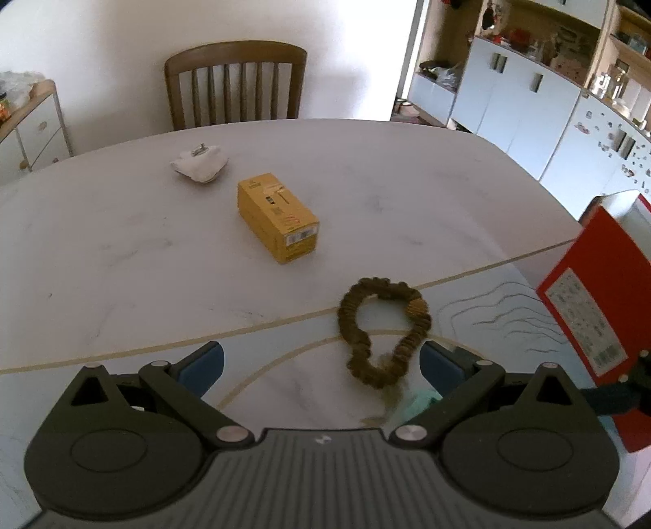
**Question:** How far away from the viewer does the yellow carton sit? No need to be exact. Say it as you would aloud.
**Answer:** twenty centimetres

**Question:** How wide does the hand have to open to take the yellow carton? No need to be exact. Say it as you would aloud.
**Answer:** four centimetres

